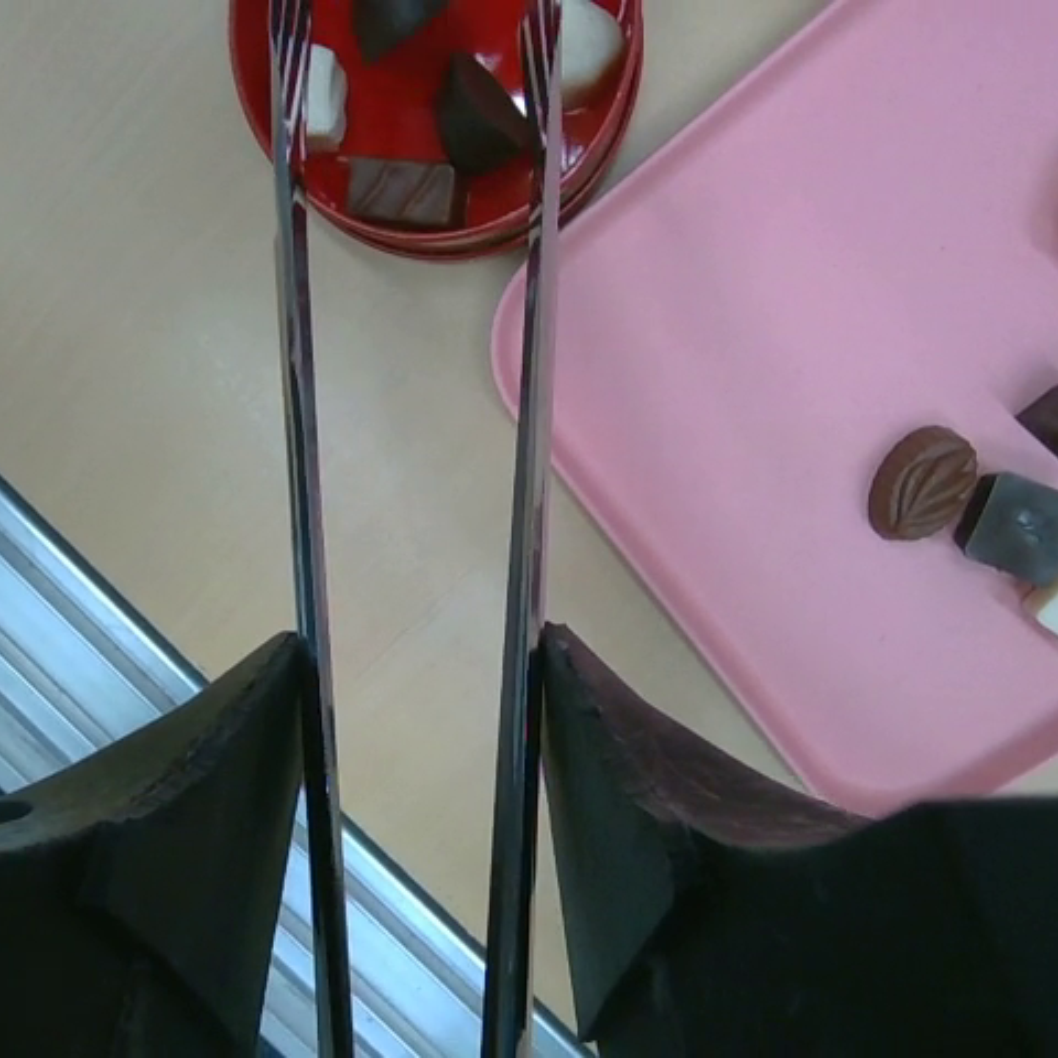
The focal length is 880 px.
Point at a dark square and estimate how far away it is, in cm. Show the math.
Position in the image: (1019, 527)
Endpoints: (1002, 569), (1038, 484)
Size in pixels = sqrt((1038 - 1002)^2 + (569 - 484)^2) = 92 px
Physical size: about 2.5 cm
Distance = focal length * physical size / size in pixels = 880 * 2.5 / 92 = 23.9 cm
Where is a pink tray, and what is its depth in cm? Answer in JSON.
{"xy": [834, 270], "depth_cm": 25.3}
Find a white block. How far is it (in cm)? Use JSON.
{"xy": [325, 82], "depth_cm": 23.9}
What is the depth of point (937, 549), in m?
0.264
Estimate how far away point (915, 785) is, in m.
0.279
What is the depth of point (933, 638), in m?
0.269
